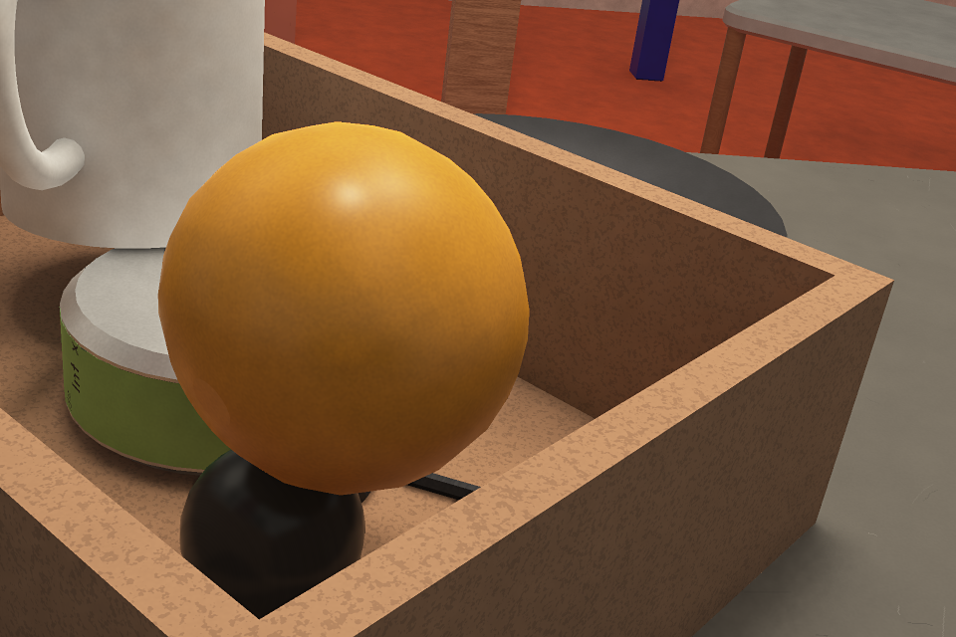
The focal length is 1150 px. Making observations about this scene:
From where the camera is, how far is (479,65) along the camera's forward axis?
2.389 meters

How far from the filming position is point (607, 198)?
318 mm

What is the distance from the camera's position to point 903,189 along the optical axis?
1.881ft

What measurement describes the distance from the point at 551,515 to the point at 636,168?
1.175 feet

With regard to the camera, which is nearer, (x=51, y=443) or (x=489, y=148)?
(x=51, y=443)

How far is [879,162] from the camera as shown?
2597 millimetres

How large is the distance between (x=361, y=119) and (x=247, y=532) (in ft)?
0.585

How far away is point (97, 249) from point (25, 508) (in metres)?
0.249

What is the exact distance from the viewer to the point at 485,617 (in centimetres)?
18.2

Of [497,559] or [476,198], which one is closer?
[497,559]

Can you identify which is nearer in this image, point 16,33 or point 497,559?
point 497,559

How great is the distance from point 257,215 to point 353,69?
19.5 cm

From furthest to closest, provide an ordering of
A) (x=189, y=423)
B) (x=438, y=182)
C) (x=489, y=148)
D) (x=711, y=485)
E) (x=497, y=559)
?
(x=489, y=148)
(x=189, y=423)
(x=711, y=485)
(x=438, y=182)
(x=497, y=559)

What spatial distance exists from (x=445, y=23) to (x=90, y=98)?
3.031 m

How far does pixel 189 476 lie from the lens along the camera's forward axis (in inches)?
11.68

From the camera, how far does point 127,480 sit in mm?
292

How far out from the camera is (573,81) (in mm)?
2880

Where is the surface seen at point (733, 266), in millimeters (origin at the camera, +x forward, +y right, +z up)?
(298, 66, 14)

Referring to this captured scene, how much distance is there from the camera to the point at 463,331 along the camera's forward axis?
0.662ft

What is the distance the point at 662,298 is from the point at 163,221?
14.2cm

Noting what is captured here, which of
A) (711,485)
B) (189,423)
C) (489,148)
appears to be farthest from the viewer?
(489,148)

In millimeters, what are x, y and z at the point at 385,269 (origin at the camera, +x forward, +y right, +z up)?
(195, -16, 8)

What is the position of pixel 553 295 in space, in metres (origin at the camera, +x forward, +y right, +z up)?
(0.342, 0.022, 0.007)
